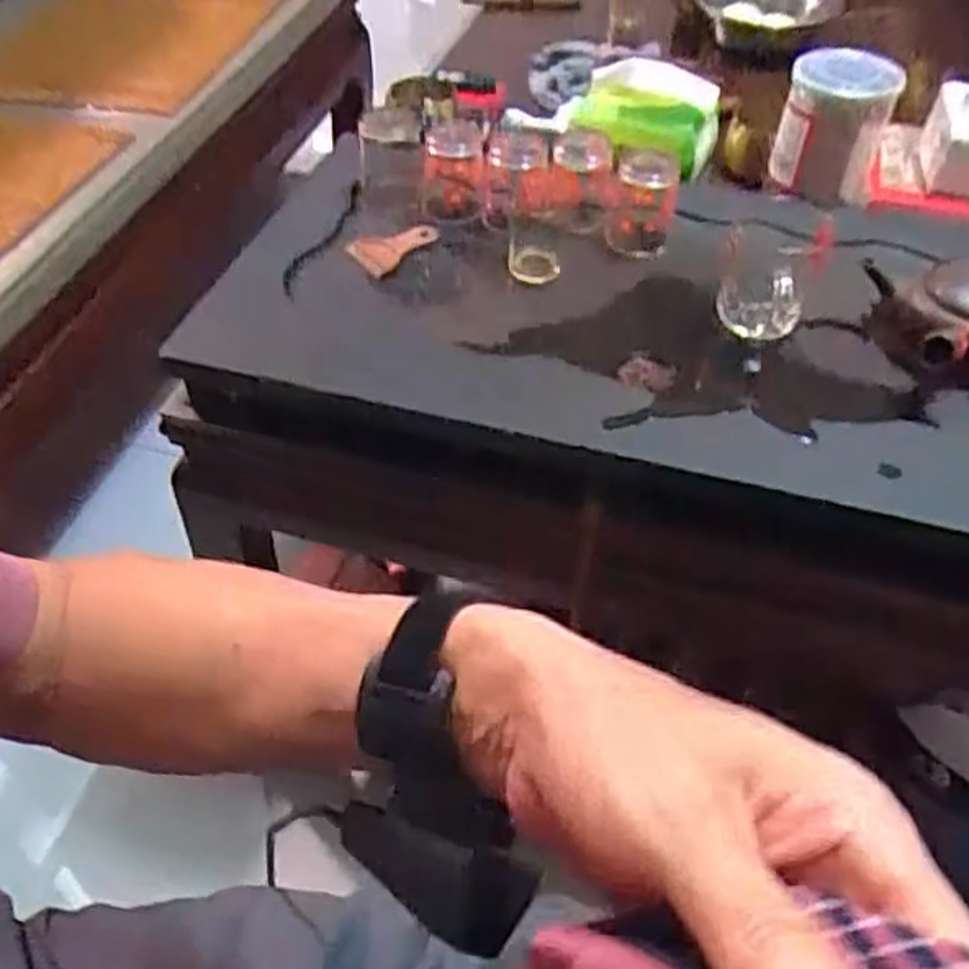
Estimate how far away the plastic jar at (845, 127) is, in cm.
81.5
